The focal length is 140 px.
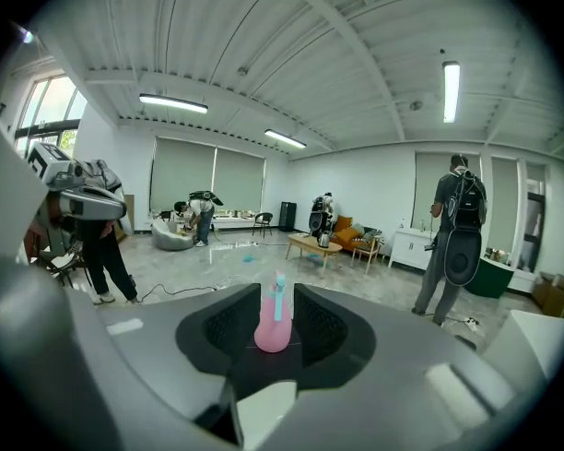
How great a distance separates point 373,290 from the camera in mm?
1695

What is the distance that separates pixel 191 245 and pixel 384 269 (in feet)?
12.762

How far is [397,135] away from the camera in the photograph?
225.1 centimetres

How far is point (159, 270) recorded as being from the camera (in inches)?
62.21

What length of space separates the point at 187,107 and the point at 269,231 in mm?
3891

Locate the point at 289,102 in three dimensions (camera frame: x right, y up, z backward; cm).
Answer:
(15.7, 222.4, -202.7)

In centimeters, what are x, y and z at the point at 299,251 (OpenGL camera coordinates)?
(38.5, -58.4, -312.4)

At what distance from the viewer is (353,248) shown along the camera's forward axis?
9.187 ft

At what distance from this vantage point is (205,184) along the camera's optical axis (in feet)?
12.302

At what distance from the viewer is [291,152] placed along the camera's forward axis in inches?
190.40

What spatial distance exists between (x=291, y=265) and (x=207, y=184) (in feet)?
10.998

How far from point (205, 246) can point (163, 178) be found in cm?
237.4

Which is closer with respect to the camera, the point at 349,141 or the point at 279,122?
the point at 279,122

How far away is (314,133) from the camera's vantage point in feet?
9.980

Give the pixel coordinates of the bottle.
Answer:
(274, 330)

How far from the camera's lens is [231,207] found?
4368 millimetres

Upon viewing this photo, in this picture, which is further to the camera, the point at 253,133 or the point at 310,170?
the point at 310,170

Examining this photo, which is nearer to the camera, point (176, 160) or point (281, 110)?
point (281, 110)
